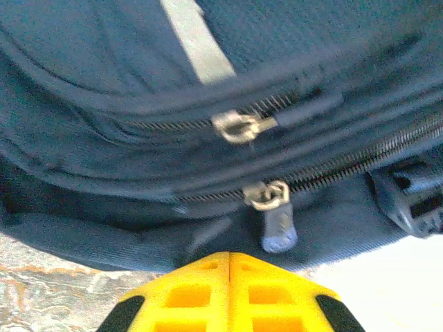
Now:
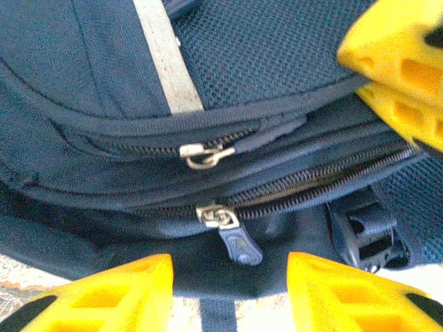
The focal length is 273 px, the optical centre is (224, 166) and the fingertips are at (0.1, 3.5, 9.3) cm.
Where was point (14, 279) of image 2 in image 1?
[37, 263]
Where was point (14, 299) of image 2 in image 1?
[38, 283]
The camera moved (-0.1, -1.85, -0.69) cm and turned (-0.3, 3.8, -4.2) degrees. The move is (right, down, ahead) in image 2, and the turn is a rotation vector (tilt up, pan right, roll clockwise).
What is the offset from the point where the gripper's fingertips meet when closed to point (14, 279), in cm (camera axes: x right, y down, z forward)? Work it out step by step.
Same point in image 1: (37, 263)
Lens distortion: small
Corrected for the turn = (37, 263) rotated by (0.3, -3.8, 4.2) degrees = (2, 251)
Shift in y = 251 − 279 = -28 px
Pixels from centre = 251 − 166 = 85 px
Depth = (focal length × move down − pixels from centre × move ahead) / shift = (273 × (-1.85) − 85 × (-0.69)) / (-28) = (-505.05 − (-58.65)) / (-28) = -446.4 / (-28) = 15.9 cm
Right of the camera ≈ -12.5 cm
Down from the camera ≈ 6.7 cm
Offset = (right, down, depth) − fingertips = (-12.5, 6.7, 15.9) − (0.1, 3.5, 9.3) = (-12.6, 3.2, 6.6) cm
Between the fingers? no
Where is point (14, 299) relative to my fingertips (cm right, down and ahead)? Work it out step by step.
Same point in image 1: (38, 283)
Lens distortion: small
Corrected for the turn = (38, 283) rotated by (0.3, -3.8, 4.2) degrees = (2, 272)
Shift in y = 272 − 299 = -27 px
Pixels from centre = 272 − 166 = 106 px
Depth = (focal length × move down − pixels from centre × move ahead) / shift = (273 × (-1.85) − 106 × (-0.69)) / (-27) = (-505.05 − (-73.14)) / (-27) = -431.91 / (-27) = 16.0 cm
Right of the camera ≈ -12.5 cm
Down from the camera ≈ 7.9 cm
Offset = (right, down, depth) − fingertips = (-12.5, 7.9, 16.0) − (0.1, 3.5, 9.3) = (-12.6, 4.4, 6.7) cm
Between the fingers? no
